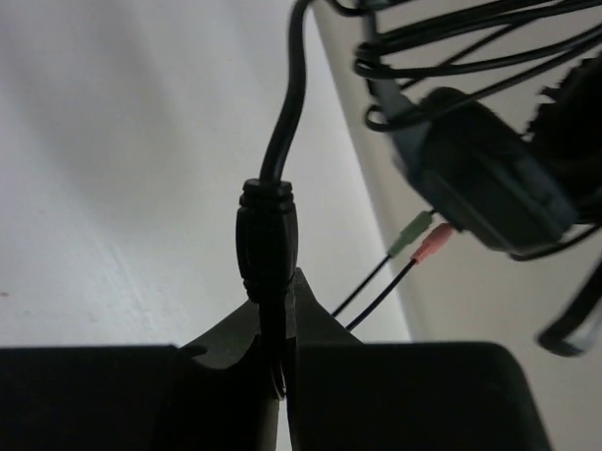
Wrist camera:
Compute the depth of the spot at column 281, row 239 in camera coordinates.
9.0 cm
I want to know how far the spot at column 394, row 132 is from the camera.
16.9 cm
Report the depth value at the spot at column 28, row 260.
34.8 cm
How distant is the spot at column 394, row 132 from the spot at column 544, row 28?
35.6 cm
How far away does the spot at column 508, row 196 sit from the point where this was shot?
16.7 cm
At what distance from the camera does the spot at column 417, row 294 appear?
70.7 cm
